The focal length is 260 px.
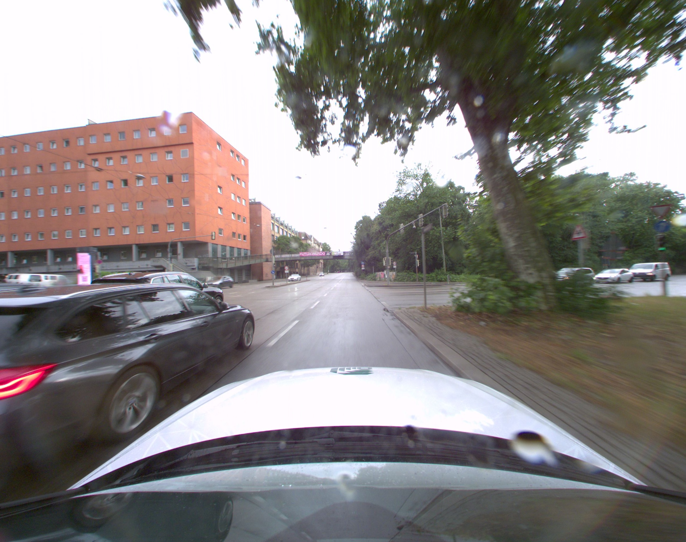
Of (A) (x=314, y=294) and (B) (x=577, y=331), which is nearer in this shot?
(B) (x=577, y=331)

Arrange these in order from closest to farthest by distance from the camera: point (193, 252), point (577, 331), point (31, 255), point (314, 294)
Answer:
point (577, 331) < point (314, 294) < point (193, 252) < point (31, 255)

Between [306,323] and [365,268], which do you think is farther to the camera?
[365,268]

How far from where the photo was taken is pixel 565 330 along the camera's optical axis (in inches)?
230

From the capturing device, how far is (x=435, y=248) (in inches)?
1496

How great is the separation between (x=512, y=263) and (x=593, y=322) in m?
2.48

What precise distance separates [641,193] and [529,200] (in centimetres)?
6225

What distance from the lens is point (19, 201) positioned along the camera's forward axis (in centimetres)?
4588

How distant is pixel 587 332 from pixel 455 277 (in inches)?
1301

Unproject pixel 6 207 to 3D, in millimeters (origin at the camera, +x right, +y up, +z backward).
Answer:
(-61509, 11110, -46291)

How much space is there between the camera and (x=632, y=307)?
28.0 ft

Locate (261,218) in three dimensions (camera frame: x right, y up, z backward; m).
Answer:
(-21.47, 12.48, -63.61)

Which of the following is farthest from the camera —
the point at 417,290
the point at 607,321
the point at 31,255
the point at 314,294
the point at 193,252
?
the point at 31,255

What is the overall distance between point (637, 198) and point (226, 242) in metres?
78.3

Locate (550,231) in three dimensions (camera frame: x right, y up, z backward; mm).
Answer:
(31030, 5715, -39319)

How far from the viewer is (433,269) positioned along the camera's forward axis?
4476 centimetres

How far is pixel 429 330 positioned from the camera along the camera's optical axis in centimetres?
612

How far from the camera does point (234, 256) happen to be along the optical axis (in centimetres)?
5200

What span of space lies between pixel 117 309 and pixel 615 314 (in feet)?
37.8

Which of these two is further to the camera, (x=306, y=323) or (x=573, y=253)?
(x=573, y=253)

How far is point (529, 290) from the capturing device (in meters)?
7.61

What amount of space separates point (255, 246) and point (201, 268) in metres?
21.6

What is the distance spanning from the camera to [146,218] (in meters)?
42.4
